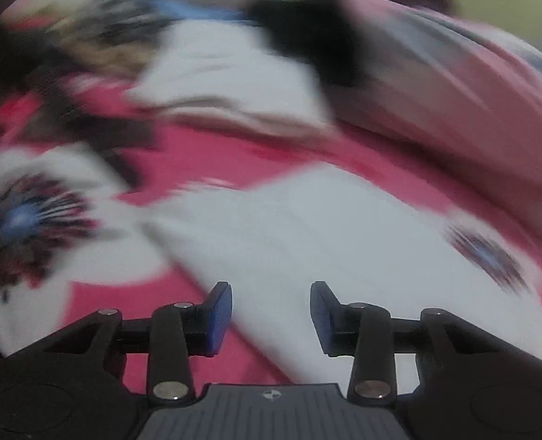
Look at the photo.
(1) Say the depth of point (410, 343).
[a] 13.4 cm
[b] 8.4 cm
[c] 21.2 cm
[d] 33.8 cm
Solution: [b]
(2) Which is nearer to us in this shot, point (515, 109) or point (430, 345)?
[a] point (515, 109)
[b] point (430, 345)
Solution: [b]
(3) Guess how far point (512, 176) is from the lens.
[a] 81.0 cm
[b] 54.2 cm
Solution: [b]
